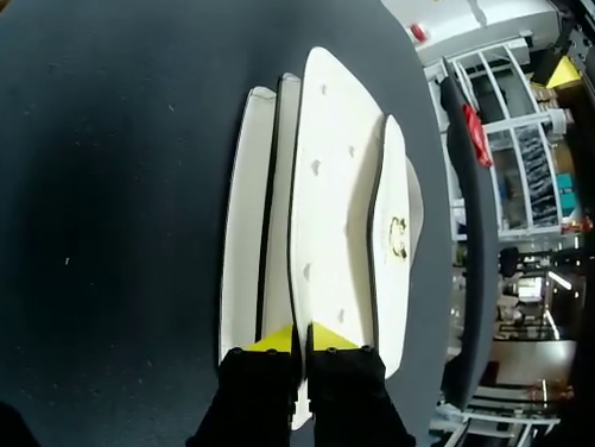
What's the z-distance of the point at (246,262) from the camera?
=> Its depth is about 0.140 meters.
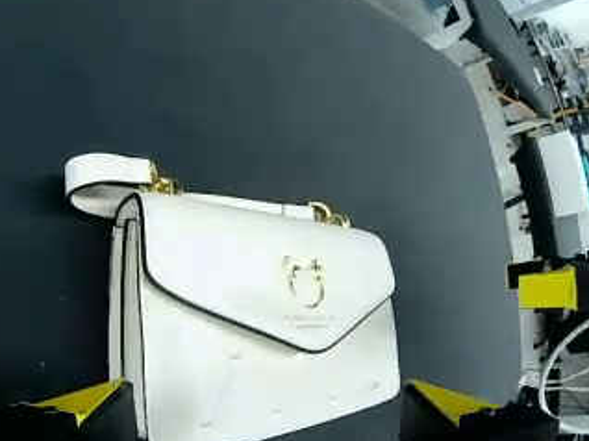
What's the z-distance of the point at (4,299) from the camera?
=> Its depth is about 0.162 meters.
